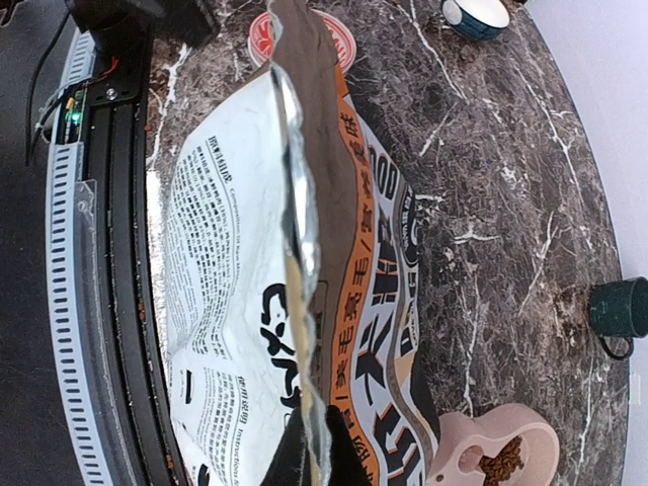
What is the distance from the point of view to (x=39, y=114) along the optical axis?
32.9 cm

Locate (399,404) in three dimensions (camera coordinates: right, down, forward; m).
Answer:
(0.041, 0.077, 0.151)

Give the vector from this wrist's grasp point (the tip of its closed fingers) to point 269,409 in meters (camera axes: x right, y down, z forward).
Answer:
(-0.014, -0.002, 0.001)

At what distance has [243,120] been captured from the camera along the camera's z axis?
3.95 inches

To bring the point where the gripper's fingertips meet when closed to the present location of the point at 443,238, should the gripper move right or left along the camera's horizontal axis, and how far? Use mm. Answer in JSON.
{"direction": "right", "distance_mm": 151}

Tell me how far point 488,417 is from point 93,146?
1.855 feet

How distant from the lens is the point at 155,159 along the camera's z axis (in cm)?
34.8

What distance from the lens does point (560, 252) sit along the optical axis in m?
0.417

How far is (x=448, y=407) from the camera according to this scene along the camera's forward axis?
0.351 m

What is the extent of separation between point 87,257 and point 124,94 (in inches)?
7.79

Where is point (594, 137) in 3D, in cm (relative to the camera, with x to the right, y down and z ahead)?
(51.8, -19.7, 47.5)

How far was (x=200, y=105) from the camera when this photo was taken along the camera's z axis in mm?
367

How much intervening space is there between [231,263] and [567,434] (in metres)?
0.562

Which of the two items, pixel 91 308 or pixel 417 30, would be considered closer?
pixel 91 308

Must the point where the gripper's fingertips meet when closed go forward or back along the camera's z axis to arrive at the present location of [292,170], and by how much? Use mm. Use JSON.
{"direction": "back", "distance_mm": 22}

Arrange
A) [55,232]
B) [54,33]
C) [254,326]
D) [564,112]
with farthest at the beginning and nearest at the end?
[564,112] → [54,33] → [55,232] → [254,326]

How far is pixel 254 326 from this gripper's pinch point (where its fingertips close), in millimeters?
33

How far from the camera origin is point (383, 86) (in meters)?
0.413

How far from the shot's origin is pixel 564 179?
1.456ft

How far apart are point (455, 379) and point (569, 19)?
0.695m

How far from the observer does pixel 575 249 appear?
0.424 metres

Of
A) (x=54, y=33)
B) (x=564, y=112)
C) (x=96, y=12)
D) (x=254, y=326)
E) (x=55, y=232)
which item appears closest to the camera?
(x=254, y=326)

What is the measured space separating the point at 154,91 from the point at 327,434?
41.7 centimetres

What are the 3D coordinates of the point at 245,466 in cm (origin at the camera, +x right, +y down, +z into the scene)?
(-2.4, 7.7, 10.2)

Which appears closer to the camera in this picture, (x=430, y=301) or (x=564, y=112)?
(x=430, y=301)

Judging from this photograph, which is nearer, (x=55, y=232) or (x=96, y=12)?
(x=96, y=12)

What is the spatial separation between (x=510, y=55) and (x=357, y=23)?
0.932 ft
